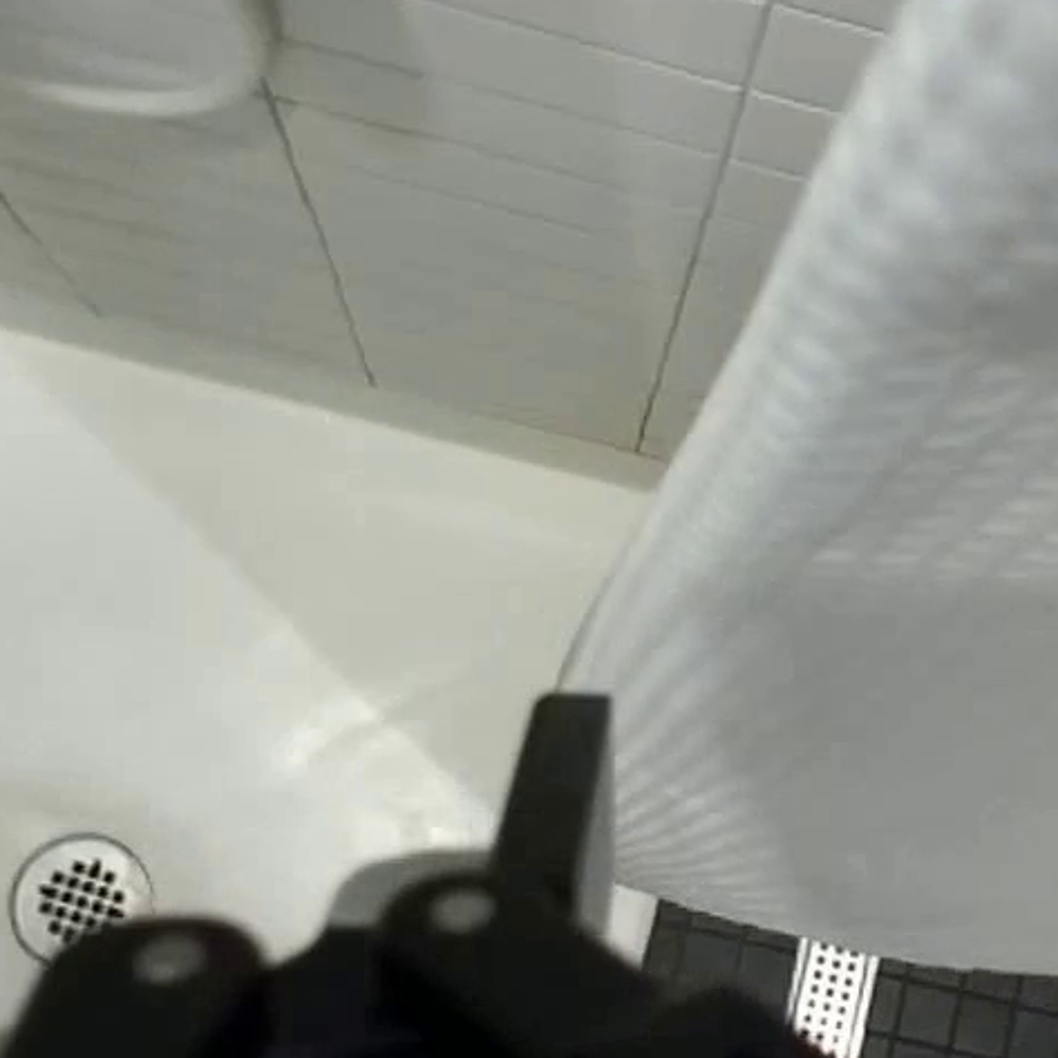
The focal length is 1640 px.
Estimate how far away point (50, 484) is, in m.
1.591
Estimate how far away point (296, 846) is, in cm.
156.9
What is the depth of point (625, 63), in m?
0.725
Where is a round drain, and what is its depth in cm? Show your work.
Pixel: (77, 889)
Edge pixels: (13, 917), (137, 861)
Apparent span = sqrt((137 - 13)**2 + (917 - 861)**2) = 136 px
Actual span ~ 12.2 cm
Distance from the camera = focal length * actual span / apparent span = 1640 * 12.2 / 136 = 147.1 cm
